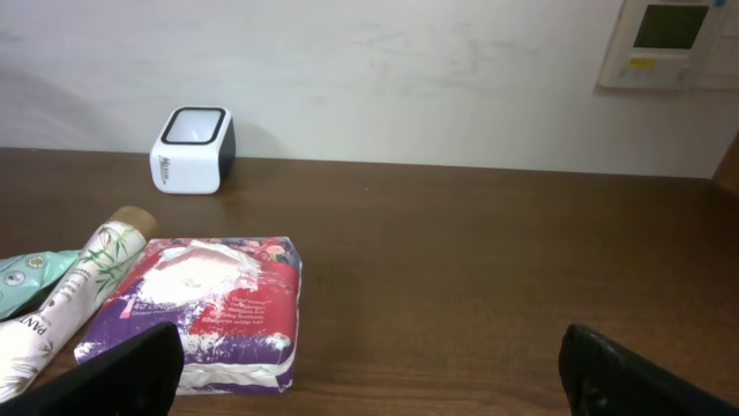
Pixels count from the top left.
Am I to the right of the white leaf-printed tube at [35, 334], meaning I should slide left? Yes
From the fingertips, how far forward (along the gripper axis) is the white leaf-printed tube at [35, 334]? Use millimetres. 124mm
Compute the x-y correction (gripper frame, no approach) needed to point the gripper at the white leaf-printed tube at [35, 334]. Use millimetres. 230mm to the left, 116mm down
